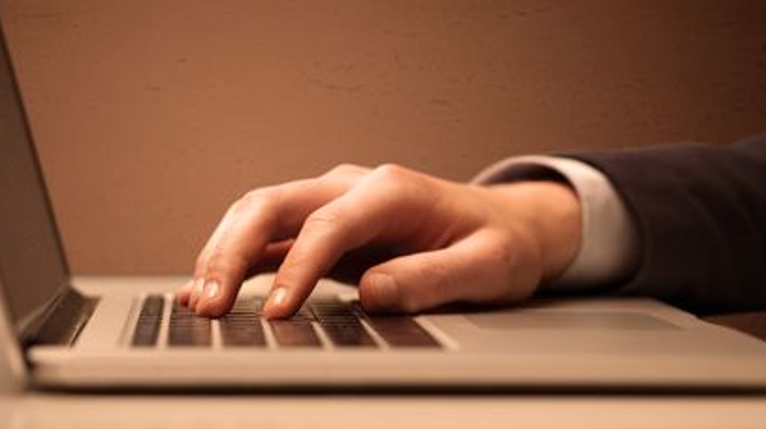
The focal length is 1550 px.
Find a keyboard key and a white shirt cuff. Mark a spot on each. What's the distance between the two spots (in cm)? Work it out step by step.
Keyboard key: at (401, 332), depth ≈ 52.1 cm
White shirt cuff: at (597, 221), depth ≈ 69.0 cm
Offset in the image plane ≈ 9.9 cm
Depth offset = 69.0 - 52.1 = 16.9 cm
Total distance = sqrt(offset in the image plane^2 + depth offset^2) = sqrt(9.9^2 + 16.9^2) = 19.6 cm
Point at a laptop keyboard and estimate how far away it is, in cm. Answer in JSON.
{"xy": [277, 333], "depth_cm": 51.1}
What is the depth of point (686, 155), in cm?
73.2
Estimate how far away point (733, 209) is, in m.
0.718
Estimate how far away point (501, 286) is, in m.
0.610
